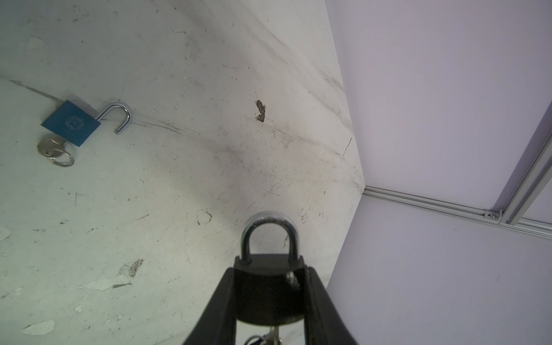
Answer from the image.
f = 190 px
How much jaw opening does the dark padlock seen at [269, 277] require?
3cm

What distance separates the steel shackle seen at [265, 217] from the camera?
8cm

